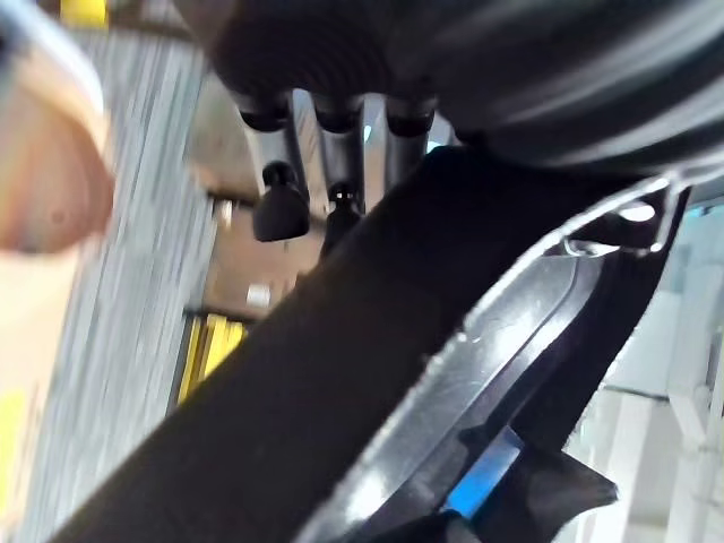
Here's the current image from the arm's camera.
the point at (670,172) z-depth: 3 inches
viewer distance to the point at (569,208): 3 inches
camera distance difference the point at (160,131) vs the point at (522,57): 42 inches
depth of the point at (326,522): 4 inches
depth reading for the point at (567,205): 3 inches
